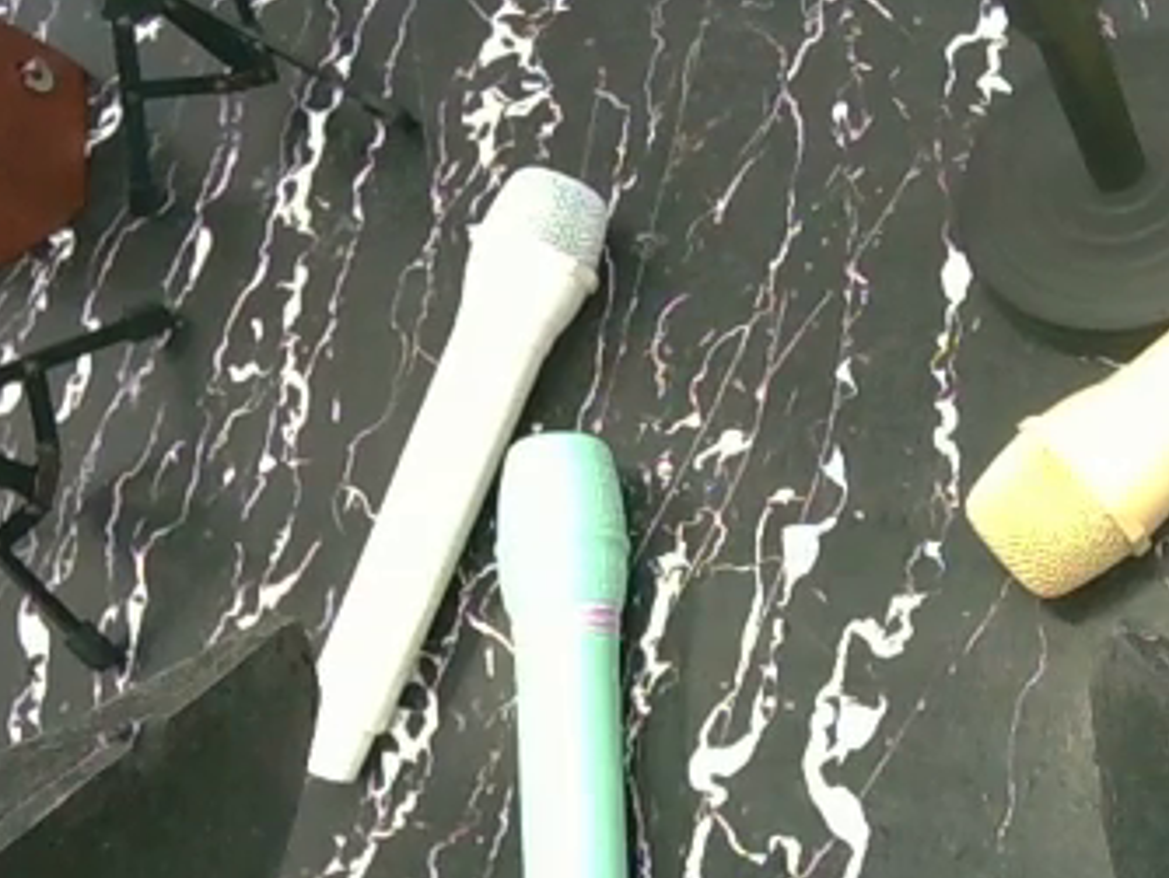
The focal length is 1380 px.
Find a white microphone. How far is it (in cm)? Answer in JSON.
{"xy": [540, 239], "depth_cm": 49.3}
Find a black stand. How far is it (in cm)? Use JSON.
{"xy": [1100, 246], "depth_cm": 42.5}
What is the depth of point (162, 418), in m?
0.617
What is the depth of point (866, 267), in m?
0.480
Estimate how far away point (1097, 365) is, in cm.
43.1
